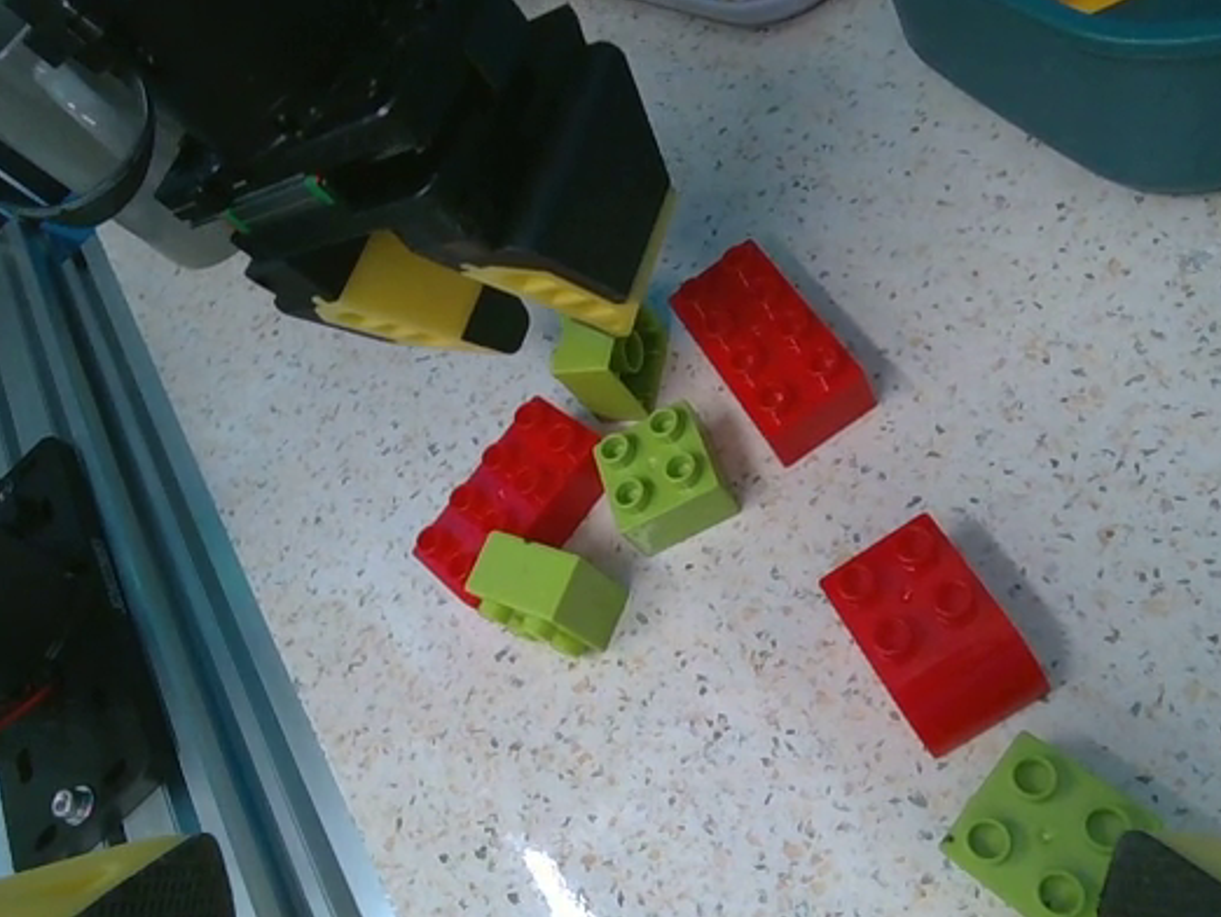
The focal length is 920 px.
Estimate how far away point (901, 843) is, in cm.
21.3
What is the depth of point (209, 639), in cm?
34.1
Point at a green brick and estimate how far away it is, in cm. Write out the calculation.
Pixel: (1039, 826)
Edges: (1007, 901), (1092, 775)
Size in the image = √((1092 − 1007)² + (901 − 775)²) = 152 px
Physical size ≈ 3.1 cm
Depth = focal length × physical size / size in the image = 920 × 3.1 / 152 = 18.8 cm
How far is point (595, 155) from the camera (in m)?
0.201
